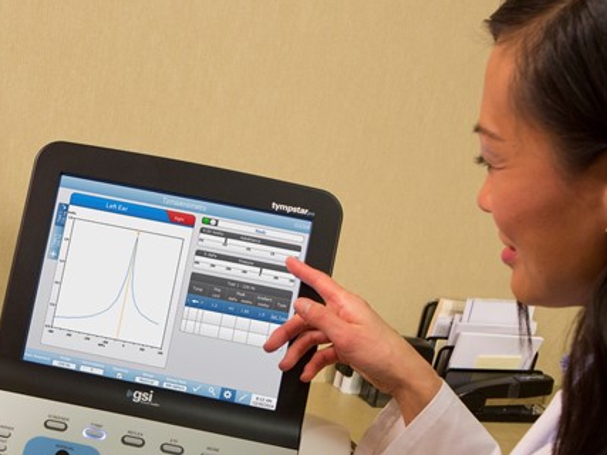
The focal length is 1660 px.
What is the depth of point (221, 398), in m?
1.39
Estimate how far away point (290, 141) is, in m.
1.76
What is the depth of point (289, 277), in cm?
138.1
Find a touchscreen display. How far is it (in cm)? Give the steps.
Location: (165, 290)
Opposite edges: (40, 273), (290, 307)
Size in pixels = √((290 − 40)² + (307 − 273)²) = 252 px
Actual size ≈ 21.0 cm
Distance = focal length × actual size / size in pixels = 1660 × 21.0 / 252 = 138.3 cm
